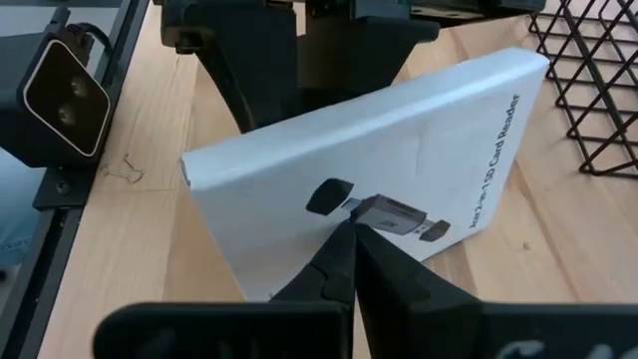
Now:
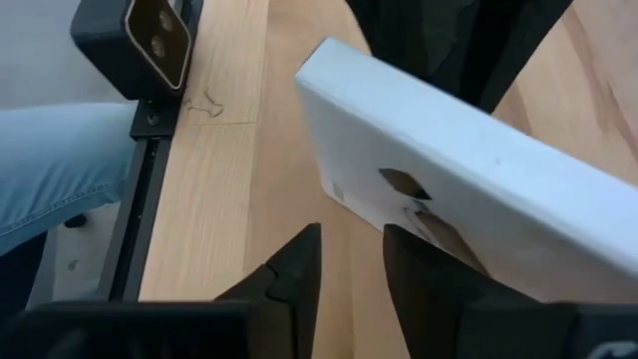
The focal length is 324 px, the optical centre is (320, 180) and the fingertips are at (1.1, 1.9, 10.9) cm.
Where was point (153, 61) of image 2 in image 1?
[58, 131]
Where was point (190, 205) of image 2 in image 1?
[100, 281]
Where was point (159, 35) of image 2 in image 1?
[69, 102]
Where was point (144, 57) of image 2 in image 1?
[46, 127]
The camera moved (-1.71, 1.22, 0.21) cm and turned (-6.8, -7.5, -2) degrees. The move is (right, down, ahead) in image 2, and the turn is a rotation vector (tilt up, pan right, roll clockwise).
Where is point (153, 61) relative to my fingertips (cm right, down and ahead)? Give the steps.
Same point in image 1: (58, 131)
Lens distortion: small
With the camera's turn undone = (58, 131) rotated by (6.8, 7.5, 2) degrees = (119, 89)
Disparity in x = 119 - 153 = -34 px
Pixels from centre = 119 - 320 = -201 px
Depth = (focal length * move right - pixels from centre * move ahead) / disparity = (324 * (-1.71) - (-201) * 0.21) / (-34) = (-554.04 - (-42.21)) / (-34) = -511.83 / (-34) = 15.1 cm
Right of the camera = (x - centre x) * depth / focal length = (153 - 320) * 15.1 / 324 = -7.8 cm
Down from the camera = (y - centre y) * depth / focal length = (61 - 180) * 15.1 / 324 = -5.5 cm
Offset = (right, down, depth) - fingertips = (-7.8, -5.5, 15.1) - (1.1, 1.9, 10.9) = (-8.9, -7.4, 4.2) cm
Is that point where the fingertips would close? no
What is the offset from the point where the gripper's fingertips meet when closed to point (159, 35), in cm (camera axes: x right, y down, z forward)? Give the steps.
Same point in image 1: (69, 102)
Lens distortion: small
With the camera's turn undone = (69, 102) rotated by (6.8, 7.5, 2) degrees = (127, 61)
Disparity in x = 127 - 159 = -32 px
Pixels from centre = 127 - 320 = -193 px
Depth = (focal length * move right - pixels from centre * move ahead) / disparity = (324 * (-1.71) - (-193) * 0.21) / (-32) = (-554.04 - (-40.53)) / (-32) = -513.51 / (-32) = 16.0 cm
Right of the camera = (x - centre x) * depth / focal length = (159 - 320) * 16.0 / 324 = -8.0 cm
Down from the camera = (y - centre y) * depth / focal length = (35 - 180) * 16.0 / 324 = -7.2 cm
Offset = (right, down, depth) - fingertips = (-8.0, -7.2, 16.0) - (1.1, 1.9, 10.9) = (-9.1, -9.1, 5.1) cm
Is that point where the fingertips would close? no
